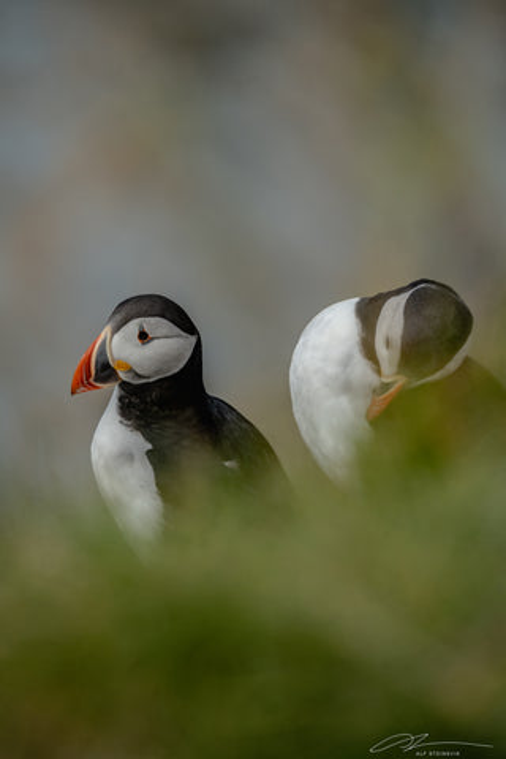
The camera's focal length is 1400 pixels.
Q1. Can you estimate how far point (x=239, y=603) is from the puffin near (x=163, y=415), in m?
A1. 0.450 m

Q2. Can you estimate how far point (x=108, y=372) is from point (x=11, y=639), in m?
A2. 0.406 m

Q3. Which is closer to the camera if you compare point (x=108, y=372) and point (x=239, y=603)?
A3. Point (x=239, y=603)

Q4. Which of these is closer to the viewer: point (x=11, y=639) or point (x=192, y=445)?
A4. Point (x=11, y=639)

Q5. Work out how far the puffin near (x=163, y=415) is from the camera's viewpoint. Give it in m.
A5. 0.904 m

